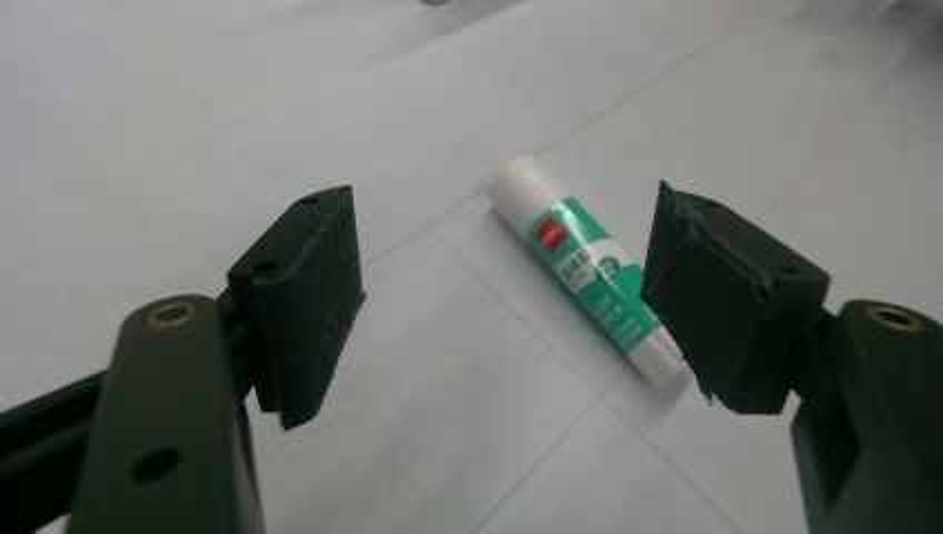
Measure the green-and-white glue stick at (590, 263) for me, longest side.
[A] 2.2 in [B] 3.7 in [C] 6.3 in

[B]

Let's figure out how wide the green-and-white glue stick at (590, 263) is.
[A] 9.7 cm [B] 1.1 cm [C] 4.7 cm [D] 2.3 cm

[D]

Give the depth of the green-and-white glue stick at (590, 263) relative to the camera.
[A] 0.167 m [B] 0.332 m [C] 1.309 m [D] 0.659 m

[A]

